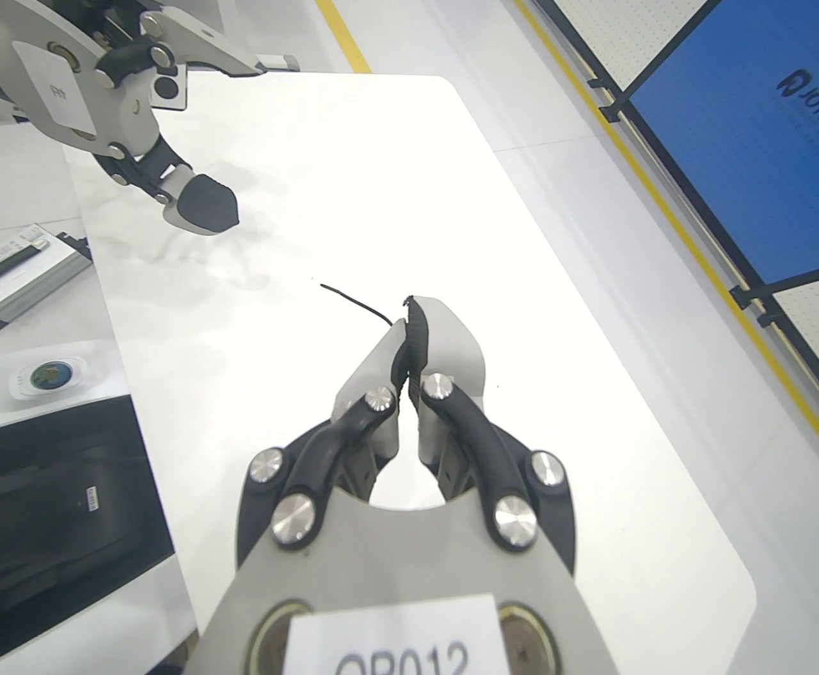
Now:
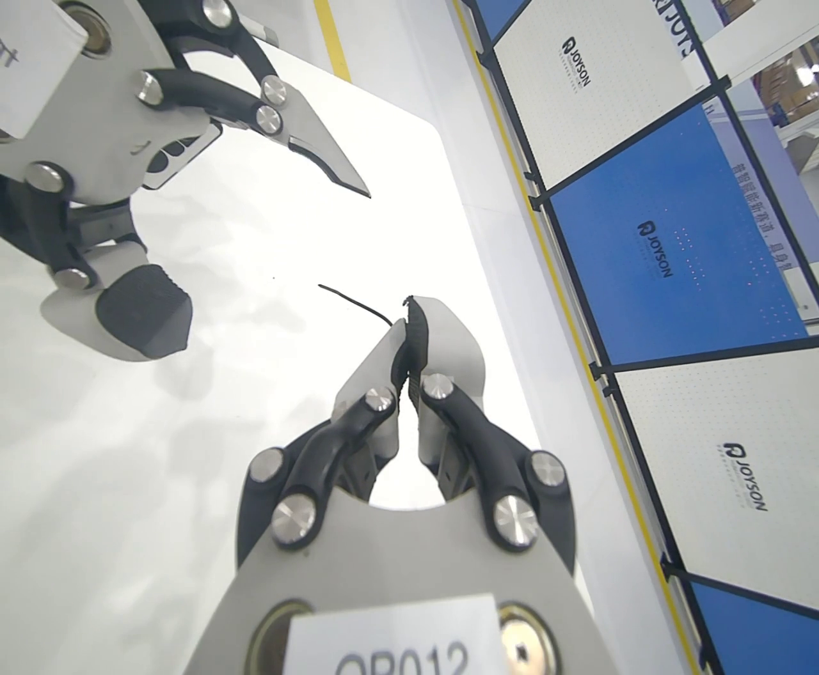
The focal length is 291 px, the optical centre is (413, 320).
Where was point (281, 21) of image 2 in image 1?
[298, 43]
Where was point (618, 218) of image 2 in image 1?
[737, 90]
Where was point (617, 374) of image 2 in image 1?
[777, 295]
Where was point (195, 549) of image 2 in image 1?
hidden
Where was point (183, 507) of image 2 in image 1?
hidden
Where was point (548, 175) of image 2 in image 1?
[621, 72]
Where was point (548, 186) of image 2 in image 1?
[623, 86]
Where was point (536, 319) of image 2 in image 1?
[637, 252]
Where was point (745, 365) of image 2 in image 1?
out of view
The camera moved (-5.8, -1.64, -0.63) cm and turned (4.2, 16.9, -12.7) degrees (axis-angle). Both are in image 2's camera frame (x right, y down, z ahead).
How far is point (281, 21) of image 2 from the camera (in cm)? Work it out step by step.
In image 1: (298, 43)
Lens distortion: small
Without the rotation = (298, 43) rotated by (-4.2, -16.9, 12.7) degrees = (268, 18)
Parallax in x = 268 - 281 = -13 px
Pixels from centre = 268 - 413 = -145 px
Depth = (focal length * move right - pixels from centre * move ahead) / parallax = (291 * (-5.8) - (-145) * (-0.63)) / (-13) = (-1687.8 - 91.35) / (-13) = -1779.15 / (-13) = 136.9 cm
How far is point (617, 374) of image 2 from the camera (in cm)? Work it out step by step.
In image 1: (777, 295)
Lens distortion: small
Without the rotation = (777, 295) rotated by (-4.2, -16.9, 12.7) degrees = (610, 373)
Parallax in x = 610 - 617 = -7 px, too small to triangulate
Depth by eye ≈ 210.5 cm
